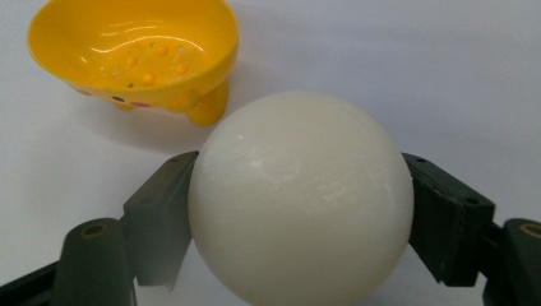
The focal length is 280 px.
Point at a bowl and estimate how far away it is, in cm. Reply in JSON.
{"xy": [142, 54], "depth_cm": 17.6}
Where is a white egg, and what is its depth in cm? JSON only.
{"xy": [301, 188], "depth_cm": 6.6}
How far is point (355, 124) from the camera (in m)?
0.07
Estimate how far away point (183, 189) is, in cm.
7.8
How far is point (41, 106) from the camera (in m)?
0.21
